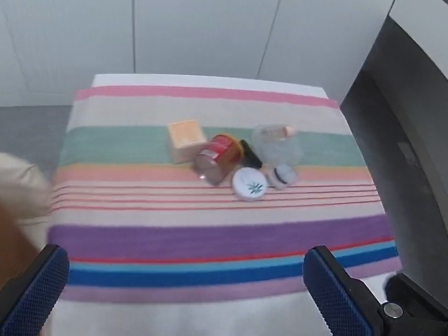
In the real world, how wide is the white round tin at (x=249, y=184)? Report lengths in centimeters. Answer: 6.0 cm.
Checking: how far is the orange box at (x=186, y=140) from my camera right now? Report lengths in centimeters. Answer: 44.4 cm.
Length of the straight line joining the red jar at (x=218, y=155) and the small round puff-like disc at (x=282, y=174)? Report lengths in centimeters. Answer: 12.4 cm.
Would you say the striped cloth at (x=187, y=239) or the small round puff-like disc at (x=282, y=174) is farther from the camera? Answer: The small round puff-like disc.
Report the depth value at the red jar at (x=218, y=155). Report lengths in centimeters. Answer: 42.0 cm.
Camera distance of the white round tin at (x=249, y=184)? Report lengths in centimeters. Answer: 44.0 cm.
